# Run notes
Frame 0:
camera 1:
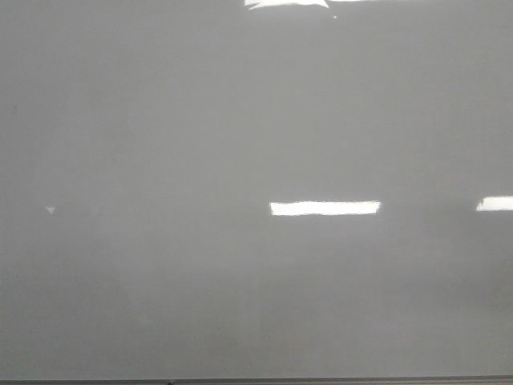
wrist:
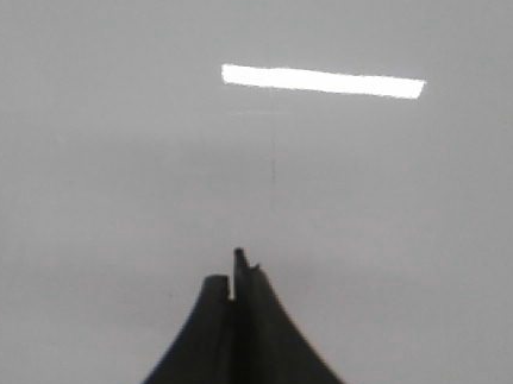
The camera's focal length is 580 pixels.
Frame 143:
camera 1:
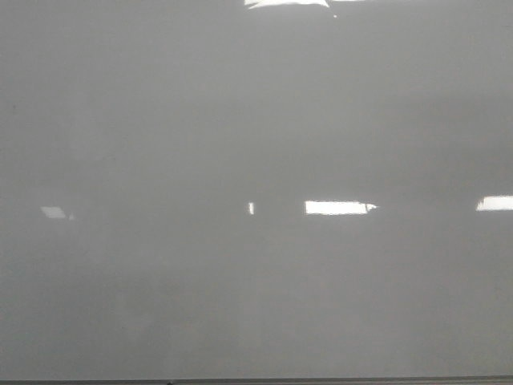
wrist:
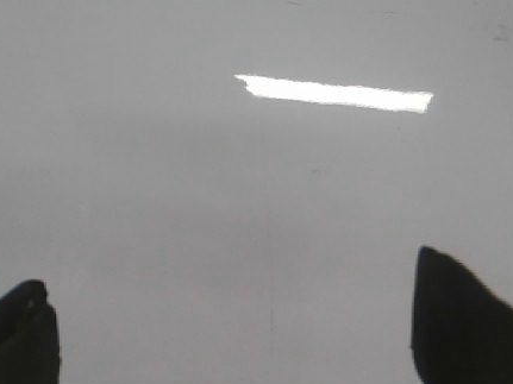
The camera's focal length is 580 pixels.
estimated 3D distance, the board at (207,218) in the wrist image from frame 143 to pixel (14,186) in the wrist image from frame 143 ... 12.3 cm.
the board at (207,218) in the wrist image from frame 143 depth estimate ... 35.7 cm.
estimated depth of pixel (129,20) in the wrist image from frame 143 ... 35.3 cm.
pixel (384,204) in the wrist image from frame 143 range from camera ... 35.3 cm.
